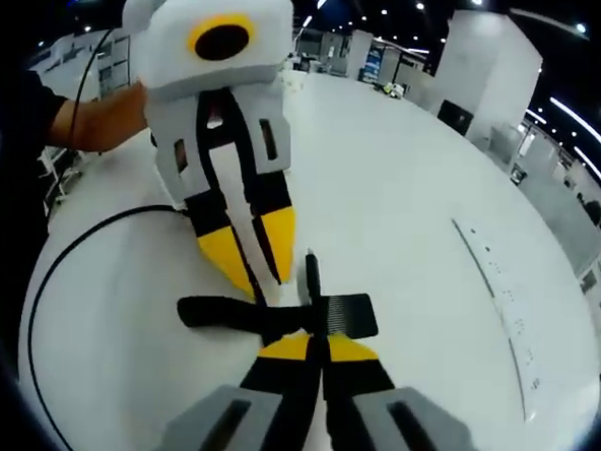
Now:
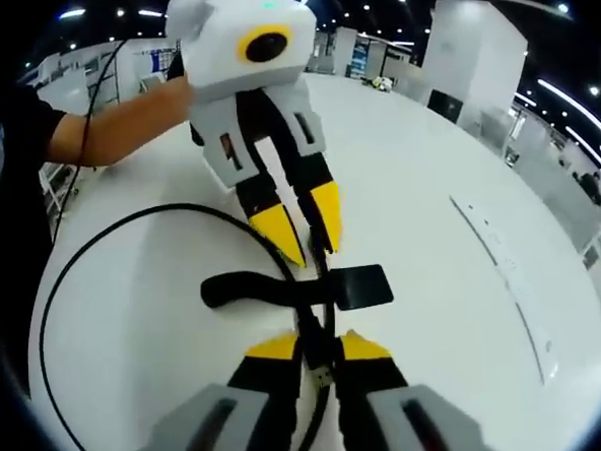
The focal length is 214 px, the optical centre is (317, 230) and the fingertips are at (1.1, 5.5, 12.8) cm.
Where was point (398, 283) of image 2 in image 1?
[384, 316]
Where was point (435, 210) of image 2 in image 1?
[431, 231]
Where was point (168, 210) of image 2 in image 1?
[151, 212]
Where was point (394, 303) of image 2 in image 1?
[378, 336]
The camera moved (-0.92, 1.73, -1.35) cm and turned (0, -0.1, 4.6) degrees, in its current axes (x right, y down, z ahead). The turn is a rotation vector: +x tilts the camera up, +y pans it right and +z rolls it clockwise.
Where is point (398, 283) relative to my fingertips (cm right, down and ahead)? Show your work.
Same point in image 1: (384, 316)
Lens distortion: too large to triangulate
Depth by eye ≈ 16.2 cm
Right of the camera ≈ 6.6 cm
Down from the camera ≈ 4.3 cm
Offset = (right, down, depth) − fingertips = (6.6, 4.3, 16.2) − (1.1, 5.5, 12.8) = (5.5, -1.2, 3.4) cm
Between the fingers? no
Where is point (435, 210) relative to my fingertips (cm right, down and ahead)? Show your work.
Same point in image 1: (431, 231)
Lens distortion: too large to triangulate
Depth by eye ≈ 24.0 cm
Right of the camera ≈ 14.9 cm
Down from the camera ≈ -2.5 cm
Offset = (right, down, depth) − fingertips = (14.9, -2.5, 24.0) − (1.1, 5.5, 12.8) = (13.8, -8.0, 11.2) cm
Between the fingers? no
